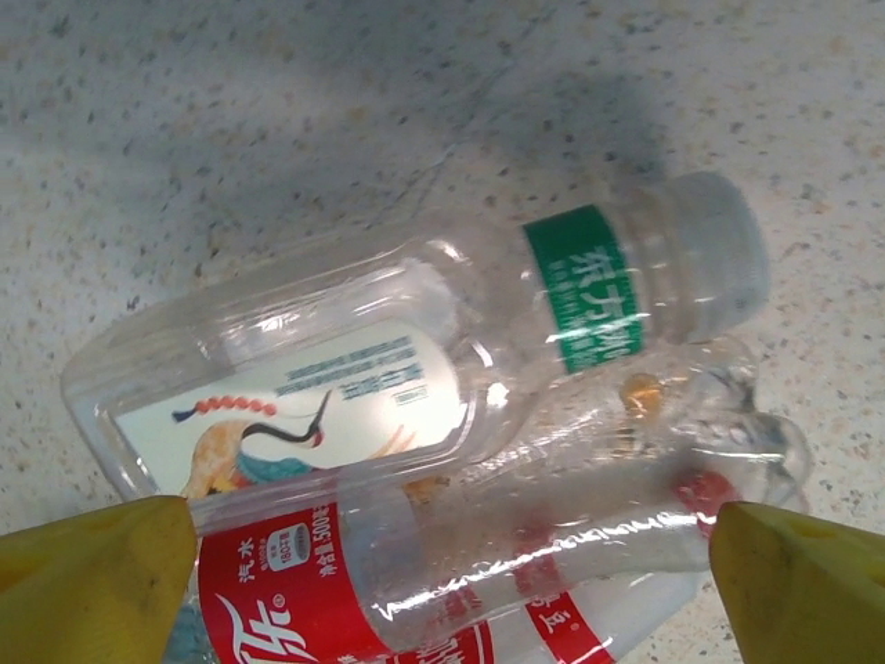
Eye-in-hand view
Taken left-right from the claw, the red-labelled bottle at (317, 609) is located 3.4 cm left.
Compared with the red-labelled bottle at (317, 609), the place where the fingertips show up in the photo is higher.
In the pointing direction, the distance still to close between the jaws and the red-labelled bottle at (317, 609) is 2.3 cm.
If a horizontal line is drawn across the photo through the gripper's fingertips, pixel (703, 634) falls below it.
